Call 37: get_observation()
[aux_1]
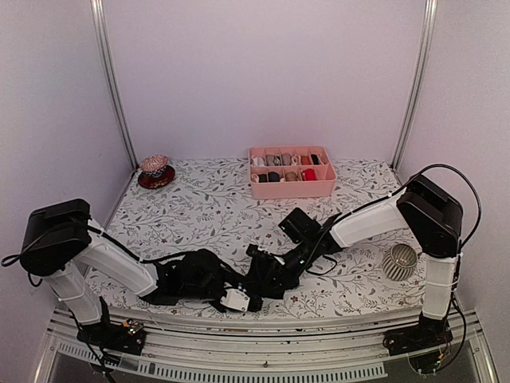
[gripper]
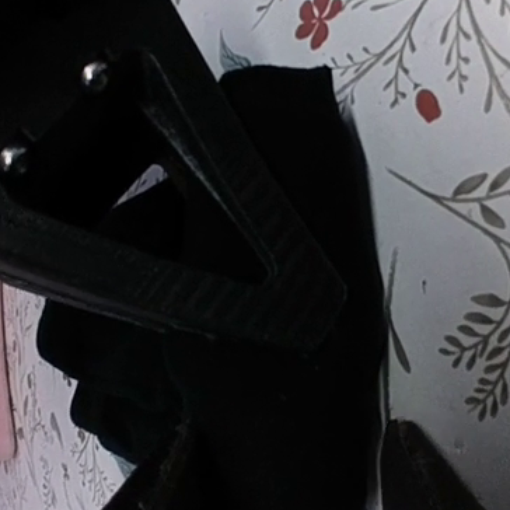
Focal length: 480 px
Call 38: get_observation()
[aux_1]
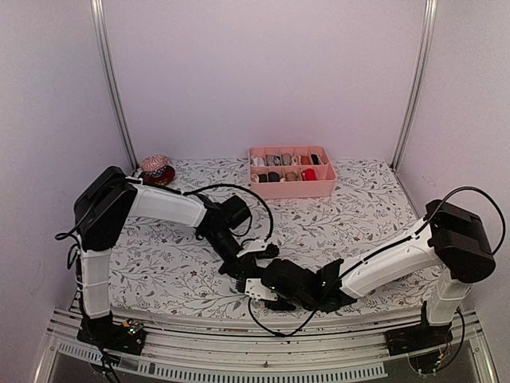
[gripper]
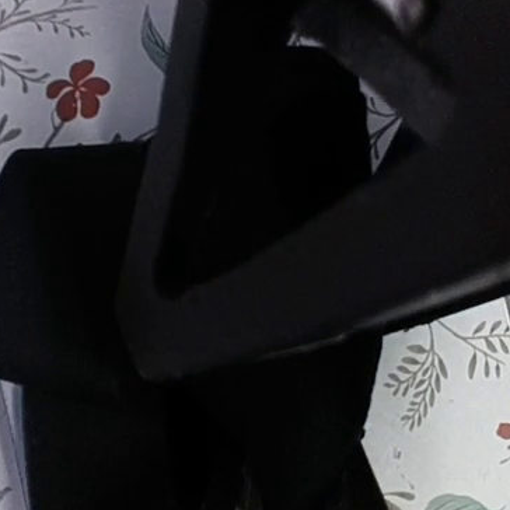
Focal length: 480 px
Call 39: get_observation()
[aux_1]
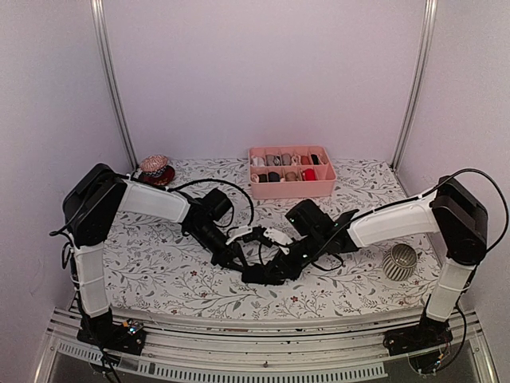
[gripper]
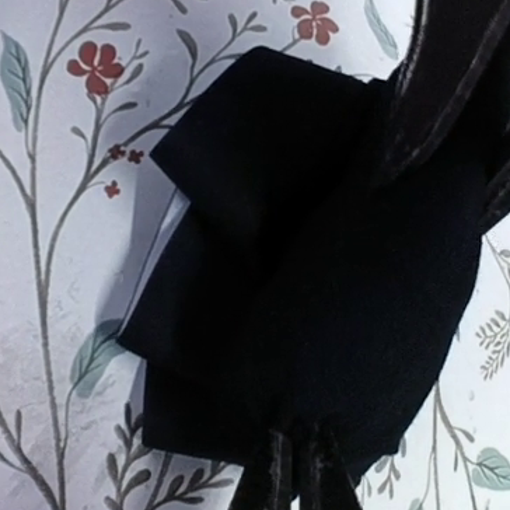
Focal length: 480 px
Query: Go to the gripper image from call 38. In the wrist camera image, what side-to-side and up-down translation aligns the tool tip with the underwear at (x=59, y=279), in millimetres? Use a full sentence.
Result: The lateral and vertical move bringing the gripper in line with the underwear at (x=59, y=279) is 44 mm left and 39 mm up.
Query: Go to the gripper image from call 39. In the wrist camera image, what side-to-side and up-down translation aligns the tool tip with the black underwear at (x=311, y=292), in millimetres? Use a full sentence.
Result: The end effector points straight at the black underwear at (x=311, y=292) after shifting 3 mm right and 34 mm up.
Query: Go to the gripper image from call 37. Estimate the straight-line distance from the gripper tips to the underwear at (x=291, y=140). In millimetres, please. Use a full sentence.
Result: The gap between the jaw tips and the underwear at (x=291, y=140) is about 66 mm.
